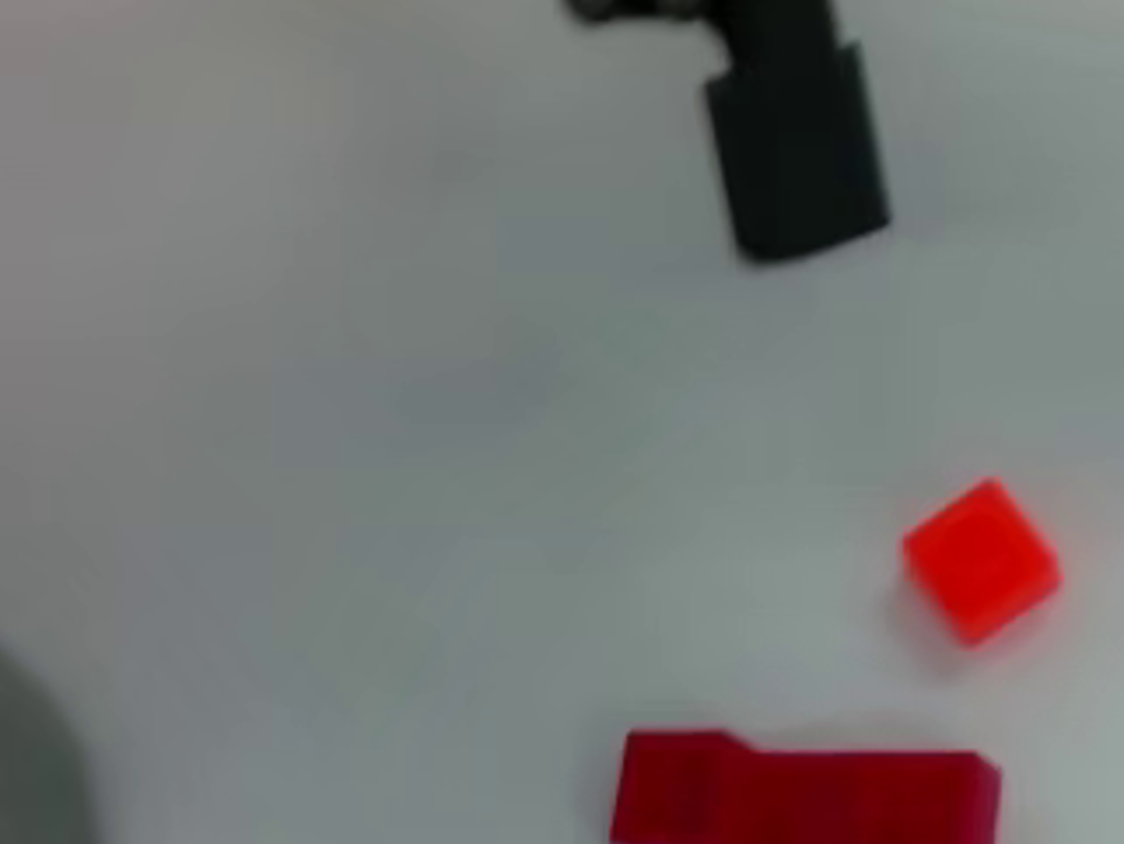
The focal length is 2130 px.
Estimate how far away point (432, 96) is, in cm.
32.4
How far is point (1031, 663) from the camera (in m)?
0.282
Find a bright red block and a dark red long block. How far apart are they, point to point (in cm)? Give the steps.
Bright red block: pixel (982, 562), depth ≈ 27.9 cm
Dark red long block: pixel (709, 796), depth ≈ 27.4 cm
Offset in the image plane ≈ 4.7 cm
Depth offset = 27.9 - 27.4 = 0.5 cm
Total distance = √(offset in the image plane² + depth offset²) = √(4.7² + 0.5²) = 4.7 cm
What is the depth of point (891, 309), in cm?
30.0
